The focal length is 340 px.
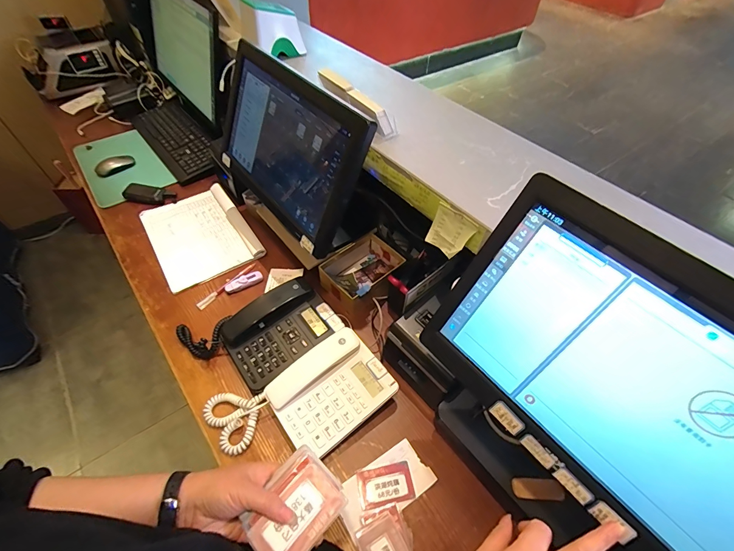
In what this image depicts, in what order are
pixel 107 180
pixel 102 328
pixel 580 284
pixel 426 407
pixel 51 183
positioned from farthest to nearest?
pixel 51 183
pixel 102 328
pixel 107 180
pixel 426 407
pixel 580 284

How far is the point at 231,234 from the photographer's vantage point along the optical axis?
2.985 ft

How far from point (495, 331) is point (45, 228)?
2790 mm

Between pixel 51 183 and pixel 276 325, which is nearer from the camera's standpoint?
pixel 276 325

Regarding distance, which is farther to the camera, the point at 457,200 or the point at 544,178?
the point at 457,200

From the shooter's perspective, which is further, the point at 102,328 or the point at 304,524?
the point at 102,328

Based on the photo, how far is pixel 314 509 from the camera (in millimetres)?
364

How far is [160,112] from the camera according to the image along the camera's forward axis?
1.277 meters

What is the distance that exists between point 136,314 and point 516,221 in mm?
1862

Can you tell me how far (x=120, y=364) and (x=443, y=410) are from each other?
1562 mm

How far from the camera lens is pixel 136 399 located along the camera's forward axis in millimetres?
1433

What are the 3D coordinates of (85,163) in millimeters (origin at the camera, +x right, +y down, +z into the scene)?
(-899, -357, 1103)

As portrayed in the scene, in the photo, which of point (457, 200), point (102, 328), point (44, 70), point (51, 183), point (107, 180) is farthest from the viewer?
point (51, 183)

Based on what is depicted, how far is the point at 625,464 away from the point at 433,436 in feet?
1.053

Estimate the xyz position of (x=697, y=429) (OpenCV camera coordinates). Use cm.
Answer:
(28.5, 13.3, 29.8)

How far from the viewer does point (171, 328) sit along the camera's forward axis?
0.736m

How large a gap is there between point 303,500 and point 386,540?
8.24 inches

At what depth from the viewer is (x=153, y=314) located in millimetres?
750

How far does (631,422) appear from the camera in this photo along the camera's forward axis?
12.96 inches

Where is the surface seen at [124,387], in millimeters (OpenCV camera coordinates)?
(-1040, 480, 1477)

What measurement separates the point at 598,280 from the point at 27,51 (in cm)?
213.0

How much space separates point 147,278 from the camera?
0.806 metres

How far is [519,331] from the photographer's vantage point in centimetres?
39.0
